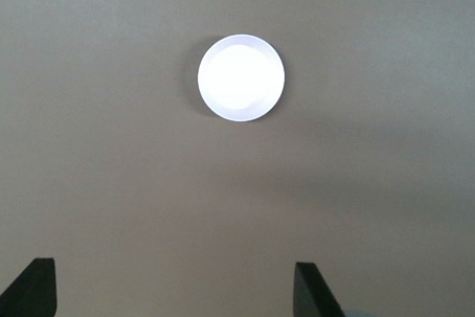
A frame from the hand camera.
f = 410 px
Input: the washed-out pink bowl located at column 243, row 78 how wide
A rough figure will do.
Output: 5 in
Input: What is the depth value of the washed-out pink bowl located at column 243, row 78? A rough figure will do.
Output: 23 in
